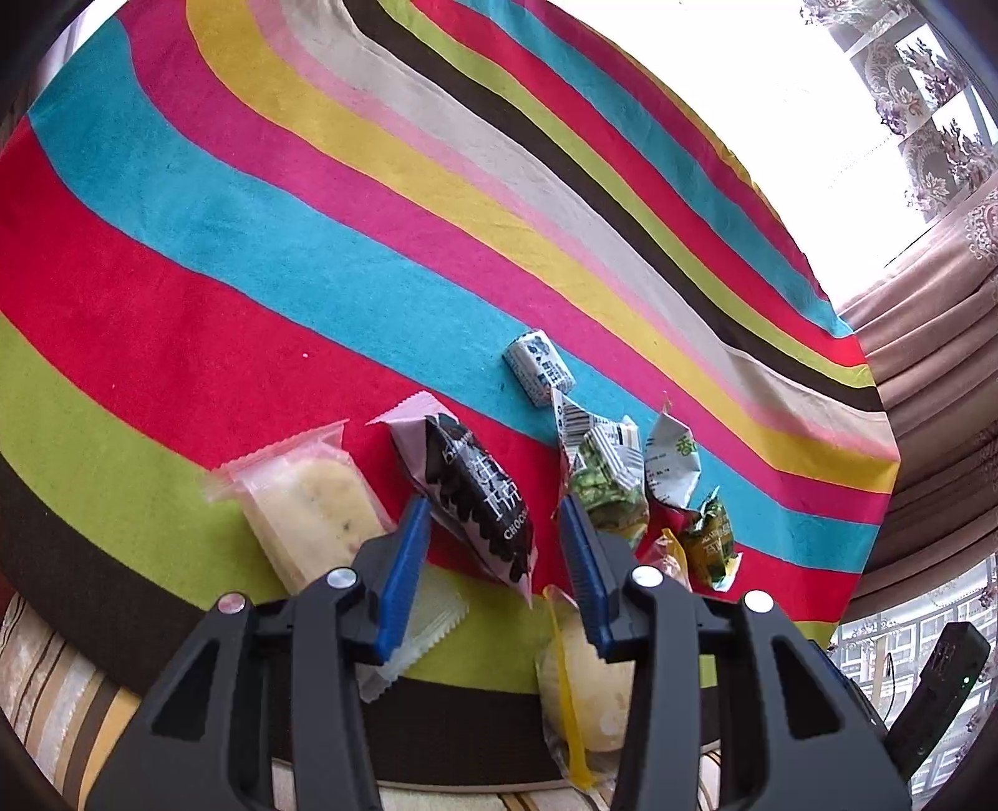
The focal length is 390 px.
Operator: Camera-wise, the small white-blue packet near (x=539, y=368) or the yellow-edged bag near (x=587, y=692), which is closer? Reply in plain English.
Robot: Checking the small white-blue packet near (x=539, y=368) against the yellow-edged bag near (x=587, y=692), the one with less depth is the yellow-edged bag.
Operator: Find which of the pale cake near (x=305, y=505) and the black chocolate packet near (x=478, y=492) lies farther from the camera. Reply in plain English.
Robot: Checking the pale cake near (x=305, y=505) against the black chocolate packet near (x=478, y=492), the farther from the camera turns out to be the black chocolate packet.
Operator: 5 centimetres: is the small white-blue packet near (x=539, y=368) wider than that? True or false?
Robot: false
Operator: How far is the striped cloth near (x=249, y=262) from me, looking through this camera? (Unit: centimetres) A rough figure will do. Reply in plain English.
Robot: Along the camera's viewing axis, the striped cloth near (x=249, y=262) is 13 centimetres out.
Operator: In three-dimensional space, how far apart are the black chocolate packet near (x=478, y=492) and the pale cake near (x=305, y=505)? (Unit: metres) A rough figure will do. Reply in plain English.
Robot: The segment joining the black chocolate packet near (x=478, y=492) and the pale cake near (x=305, y=505) has a length of 0.05 metres.
